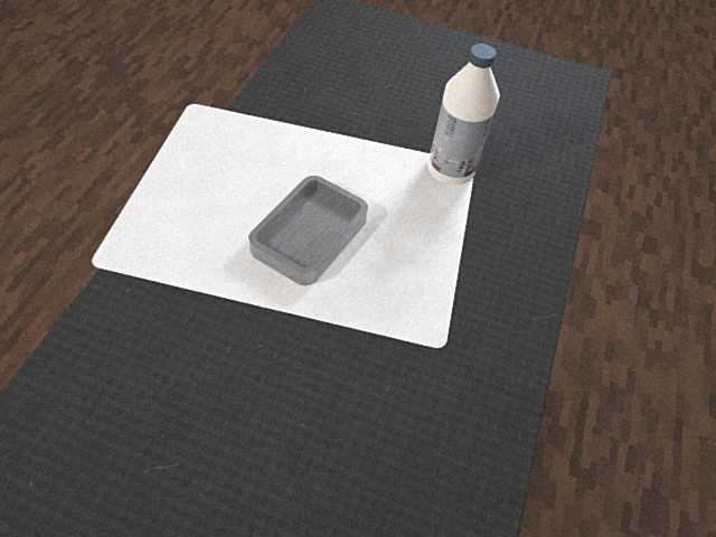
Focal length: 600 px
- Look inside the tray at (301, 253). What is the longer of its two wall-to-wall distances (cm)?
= 13
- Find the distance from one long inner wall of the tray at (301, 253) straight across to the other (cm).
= 8
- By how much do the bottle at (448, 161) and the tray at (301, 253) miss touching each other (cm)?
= 13
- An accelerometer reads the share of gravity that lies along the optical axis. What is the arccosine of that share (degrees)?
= 36
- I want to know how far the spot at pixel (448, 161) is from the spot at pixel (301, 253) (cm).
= 24
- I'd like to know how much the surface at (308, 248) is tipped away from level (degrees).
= 0
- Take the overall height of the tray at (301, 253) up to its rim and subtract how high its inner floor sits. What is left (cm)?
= 2
